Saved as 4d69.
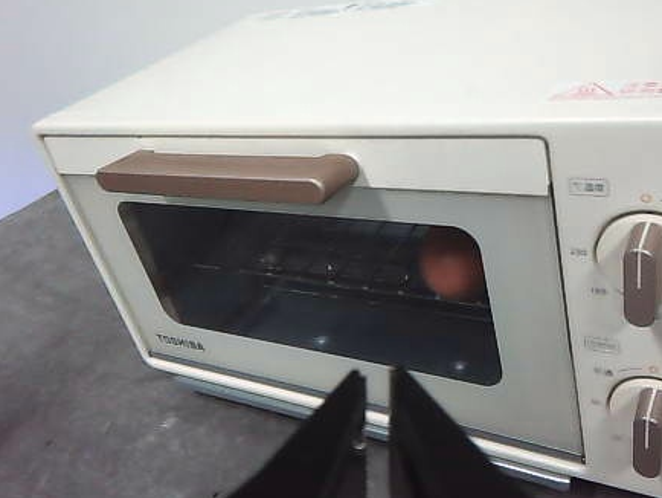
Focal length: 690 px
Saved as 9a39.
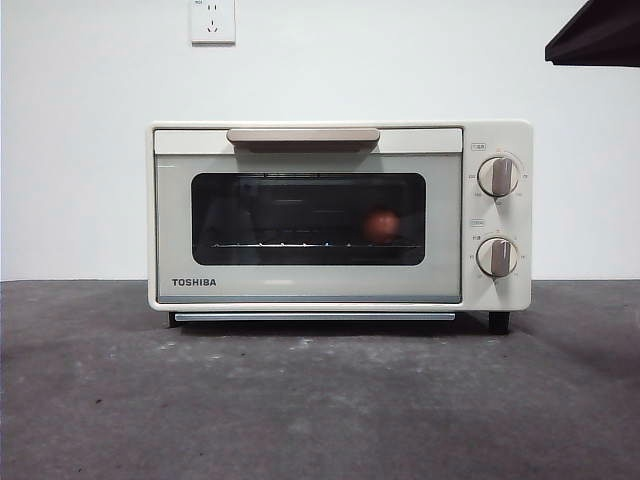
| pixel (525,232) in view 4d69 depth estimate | 0.258 m |
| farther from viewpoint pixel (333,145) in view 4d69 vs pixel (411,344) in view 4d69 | pixel (411,344) in view 4d69 |
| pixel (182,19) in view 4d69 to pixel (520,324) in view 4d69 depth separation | 0.545 m |
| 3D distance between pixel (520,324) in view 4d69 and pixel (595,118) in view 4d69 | 0.100 m |
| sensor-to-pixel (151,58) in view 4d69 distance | 0.880 m |
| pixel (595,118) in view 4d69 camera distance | 0.218 m |
